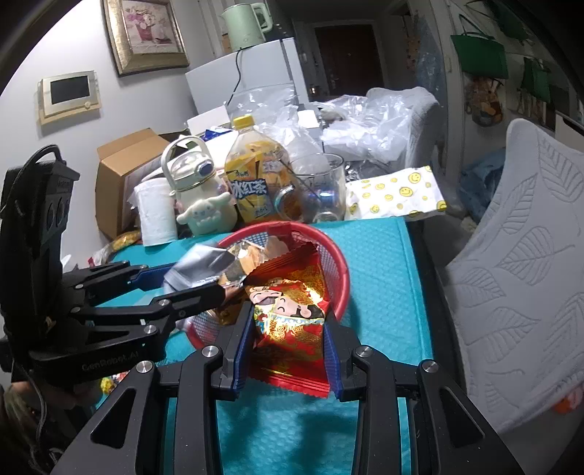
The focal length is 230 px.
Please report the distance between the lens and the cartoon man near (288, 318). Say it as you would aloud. Eleven centimetres
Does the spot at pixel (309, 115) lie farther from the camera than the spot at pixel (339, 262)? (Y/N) Y
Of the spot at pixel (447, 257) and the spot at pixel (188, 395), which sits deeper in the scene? The spot at pixel (447, 257)
